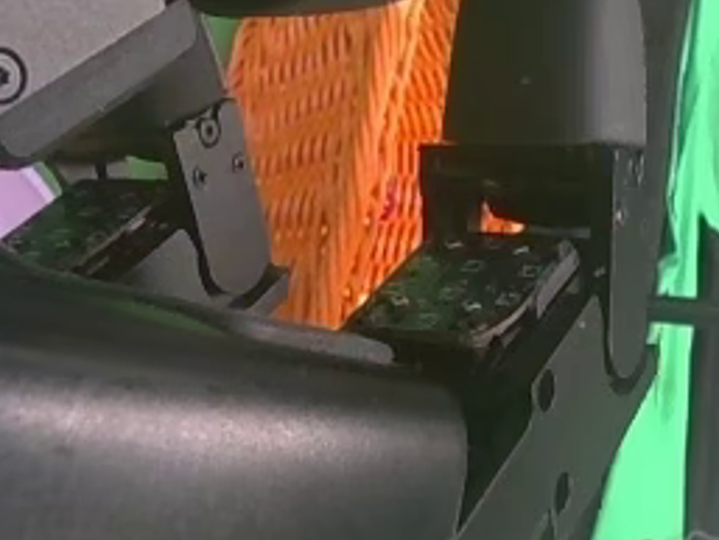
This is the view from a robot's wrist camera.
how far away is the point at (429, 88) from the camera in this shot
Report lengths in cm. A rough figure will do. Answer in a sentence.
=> From the viewpoint of this photo, the point at (429, 88) is 50 centimetres away.
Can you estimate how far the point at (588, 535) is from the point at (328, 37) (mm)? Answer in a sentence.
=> Between the point at (328, 37) and the point at (588, 535), the distance is 612 millimetres.
